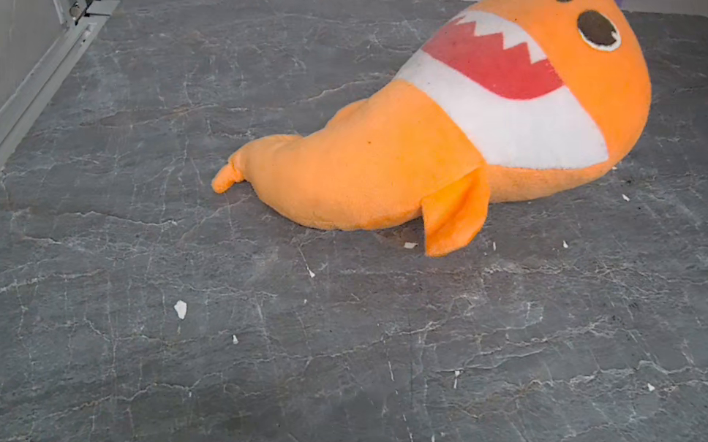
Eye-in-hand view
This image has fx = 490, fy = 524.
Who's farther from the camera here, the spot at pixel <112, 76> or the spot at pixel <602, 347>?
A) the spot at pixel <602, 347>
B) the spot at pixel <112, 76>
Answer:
B
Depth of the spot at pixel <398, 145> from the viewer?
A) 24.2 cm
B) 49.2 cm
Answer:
A
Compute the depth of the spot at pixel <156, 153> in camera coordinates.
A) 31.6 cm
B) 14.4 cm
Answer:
A
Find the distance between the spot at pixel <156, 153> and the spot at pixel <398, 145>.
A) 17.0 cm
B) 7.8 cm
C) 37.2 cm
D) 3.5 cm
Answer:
A
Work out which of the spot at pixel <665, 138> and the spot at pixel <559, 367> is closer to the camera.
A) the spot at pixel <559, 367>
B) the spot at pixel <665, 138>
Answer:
A
